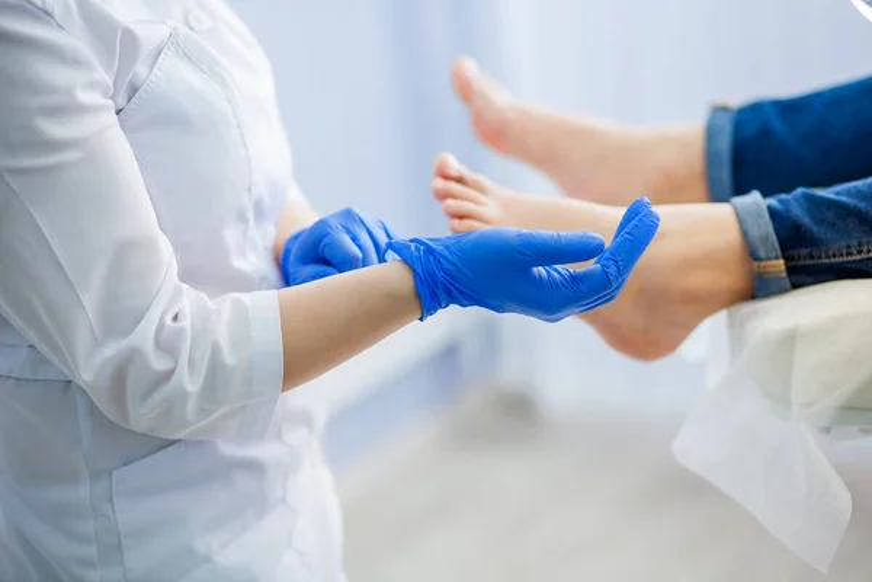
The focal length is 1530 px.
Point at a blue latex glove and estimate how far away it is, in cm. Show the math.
Position in the image: (528, 266)
Opposite edges: (414, 278), (641, 255)
Size in pixels = √((641 − 414)² + (278 − 255)²) = 228 px
Physical size ≈ 17.6 cm
Depth = focal length × physical size / size in pixels = 1530 × 17.6 / 228 = 118.1 cm
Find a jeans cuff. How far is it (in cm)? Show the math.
Position in the image: (762, 245)
Opposite edges: (746, 194), (776, 294)
Size in pixels = √((776 − 746)² + (294 − 194)²) = 104 px
Physical size ≈ 9.3 cm
Depth = focal length × physical size / size in pixels = 1530 × 9.3 / 104 = 136.8 cm
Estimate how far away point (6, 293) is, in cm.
113.8
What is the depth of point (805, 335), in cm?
125.4
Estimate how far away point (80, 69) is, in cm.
111.0
